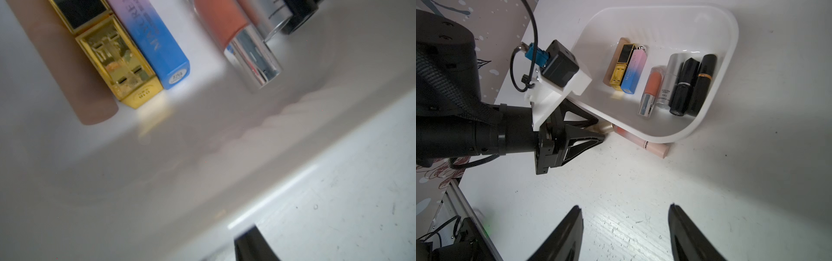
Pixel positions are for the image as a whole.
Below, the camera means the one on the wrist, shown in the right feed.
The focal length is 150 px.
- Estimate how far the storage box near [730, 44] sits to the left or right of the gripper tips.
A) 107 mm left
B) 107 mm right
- B)
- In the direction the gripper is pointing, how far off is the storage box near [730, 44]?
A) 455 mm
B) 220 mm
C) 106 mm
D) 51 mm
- C)
